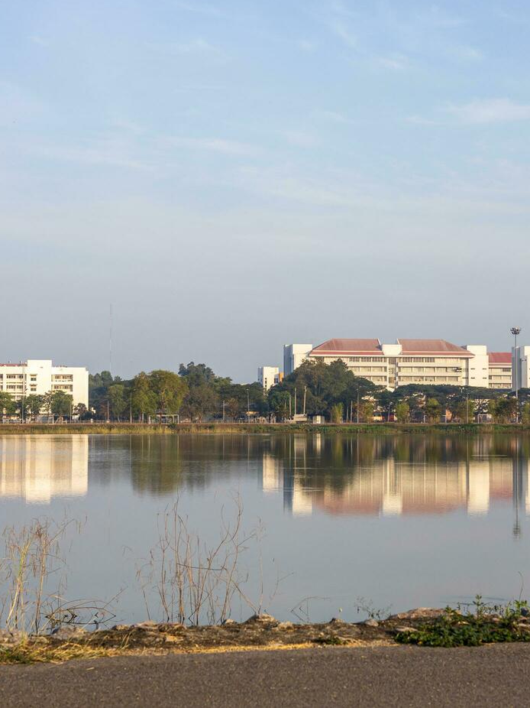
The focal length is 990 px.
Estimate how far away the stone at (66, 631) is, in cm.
1009.4
